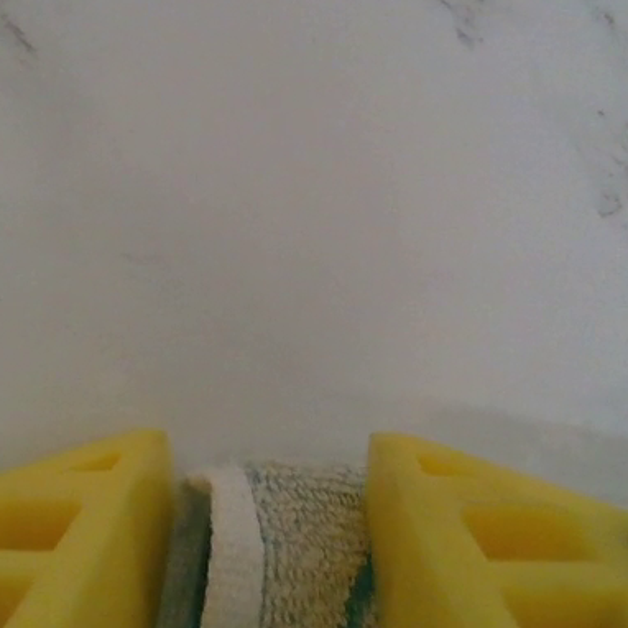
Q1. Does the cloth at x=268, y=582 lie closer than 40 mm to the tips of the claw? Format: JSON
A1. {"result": true}

